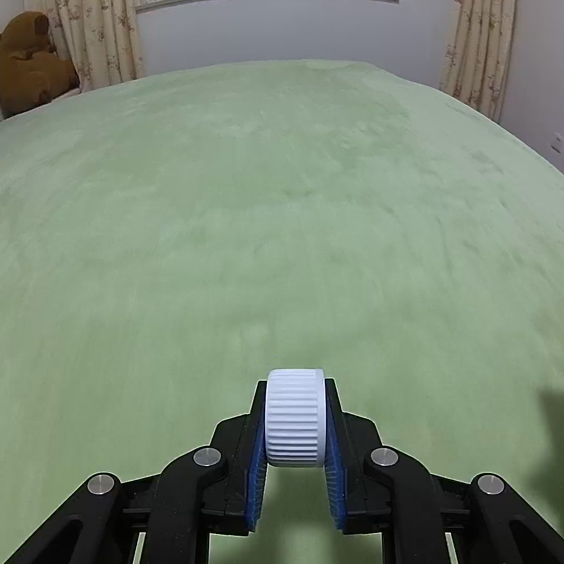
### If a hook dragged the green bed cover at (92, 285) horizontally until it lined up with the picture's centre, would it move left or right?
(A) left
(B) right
B

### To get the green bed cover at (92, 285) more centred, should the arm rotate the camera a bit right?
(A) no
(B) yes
A

